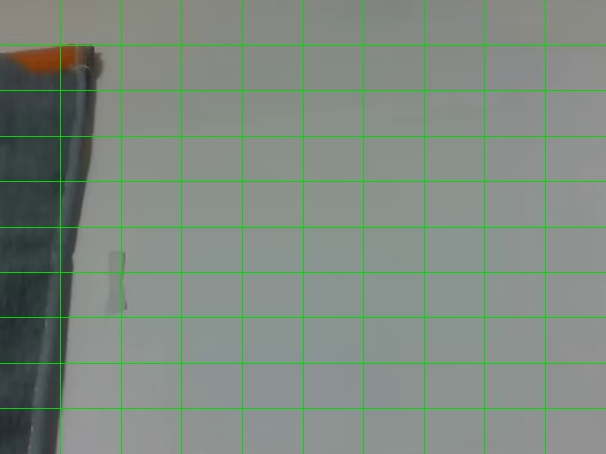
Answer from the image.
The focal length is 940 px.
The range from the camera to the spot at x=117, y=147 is 54.7 centimetres.
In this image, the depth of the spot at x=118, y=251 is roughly 49.3 centimetres.
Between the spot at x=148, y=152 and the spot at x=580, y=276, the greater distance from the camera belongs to the spot at x=148, y=152.
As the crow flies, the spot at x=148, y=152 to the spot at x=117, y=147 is 2.0 centimetres.
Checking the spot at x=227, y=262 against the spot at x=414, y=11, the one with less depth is the spot at x=227, y=262.
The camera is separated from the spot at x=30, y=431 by 41.8 centimetres.
